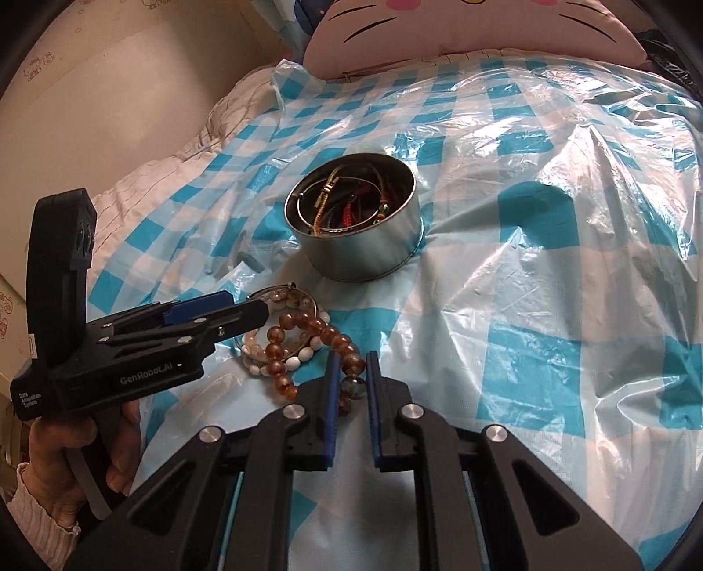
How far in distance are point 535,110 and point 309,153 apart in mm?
311

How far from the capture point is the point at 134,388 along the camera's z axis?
8.1 cm

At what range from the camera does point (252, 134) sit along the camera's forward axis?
0.49 metres

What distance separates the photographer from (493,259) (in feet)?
0.48

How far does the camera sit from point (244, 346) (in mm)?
179

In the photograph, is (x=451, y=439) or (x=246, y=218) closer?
(x=451, y=439)

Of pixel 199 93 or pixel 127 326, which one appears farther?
pixel 199 93

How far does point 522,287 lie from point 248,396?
174 millimetres

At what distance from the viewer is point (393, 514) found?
0.08m

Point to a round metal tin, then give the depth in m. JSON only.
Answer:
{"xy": [364, 259], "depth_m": 0.177}

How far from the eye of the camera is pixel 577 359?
0.10 metres

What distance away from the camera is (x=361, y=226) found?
190mm

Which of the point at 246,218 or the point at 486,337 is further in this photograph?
the point at 246,218

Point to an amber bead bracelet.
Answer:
[307,323]

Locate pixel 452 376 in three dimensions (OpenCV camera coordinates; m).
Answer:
(0.046, 0.038, 0.114)

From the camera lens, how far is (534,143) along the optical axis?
17.7 centimetres

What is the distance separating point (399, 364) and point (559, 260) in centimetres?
11.1

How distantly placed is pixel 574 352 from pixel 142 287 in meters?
0.45

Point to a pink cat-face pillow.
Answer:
[462,34]

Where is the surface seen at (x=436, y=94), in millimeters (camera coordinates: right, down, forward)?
(153, -365, 377)

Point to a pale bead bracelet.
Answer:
(298, 362)
